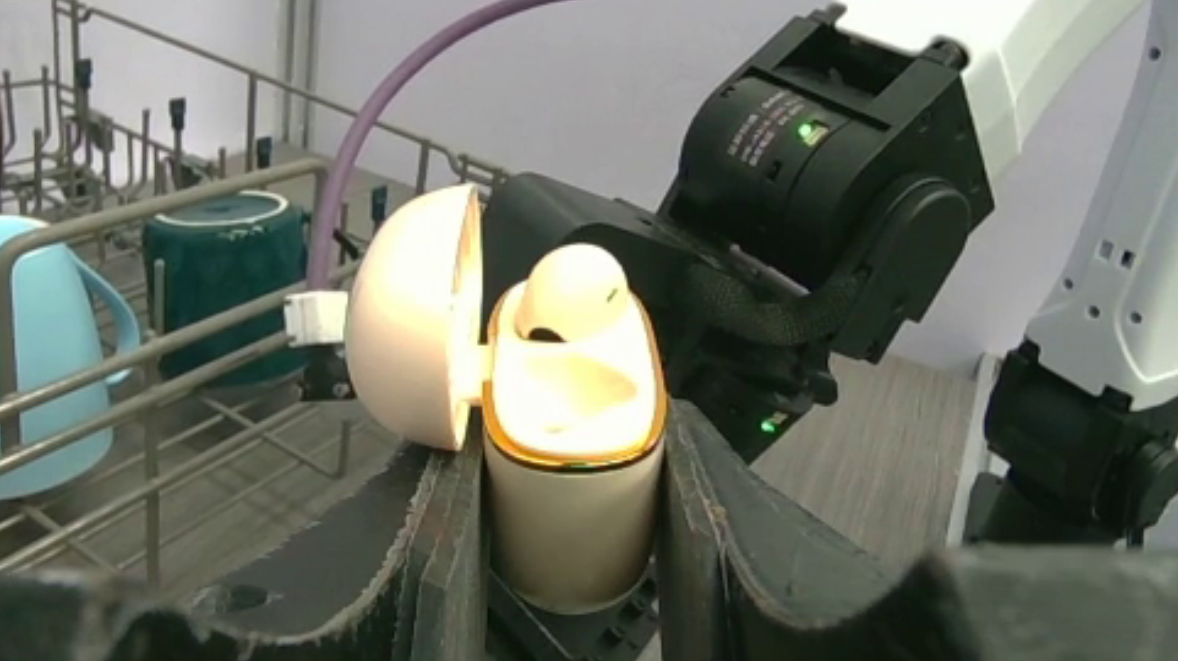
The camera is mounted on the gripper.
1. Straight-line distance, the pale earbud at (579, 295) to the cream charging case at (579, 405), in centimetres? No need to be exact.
2
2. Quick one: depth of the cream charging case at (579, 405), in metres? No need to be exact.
0.11
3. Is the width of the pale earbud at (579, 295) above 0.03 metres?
no
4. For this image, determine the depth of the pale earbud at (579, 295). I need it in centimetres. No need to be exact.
13
